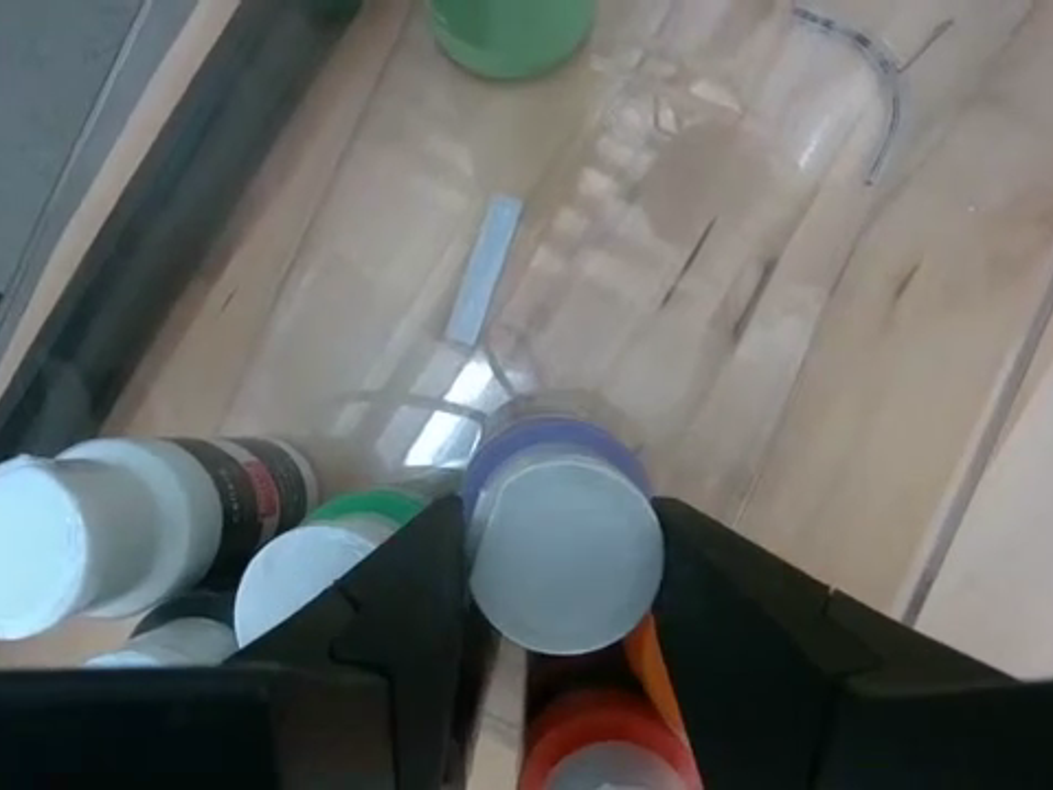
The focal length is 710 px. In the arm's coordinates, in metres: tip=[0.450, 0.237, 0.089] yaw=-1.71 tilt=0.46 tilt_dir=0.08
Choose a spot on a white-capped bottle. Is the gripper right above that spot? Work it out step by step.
White-capped bottle: at (558, 538)
Spot straight below the gripper: (572, 527)
Offset right in the image ≈ -0.002 m
Offset up in the image ≈ -0.001 m
Image right, in the arm's axes = (cos(yaw), sin(yaw)) = (cos(-1.71), sin(-1.71)) = (-0.139, -0.990)
Image up, in the arm's axes = (-sin(yaw), cos(yaw)) = (0.990, -0.139)
Move = offset right × image right + offset up × image up = -0.002 × (-0.139, -0.990) + (-0.001) × (0.990, -0.139) = (-0.001, 0.002) m
New position = tip + move = (0.450, 0.237) + (-0.001, 0.002) = (0.449, 0.239) m
Length of the move = √((-0.001)² + 0.002²) = 0.002 m
Lined up (within 0.02 m)? 0.002 < 0.02, so yes
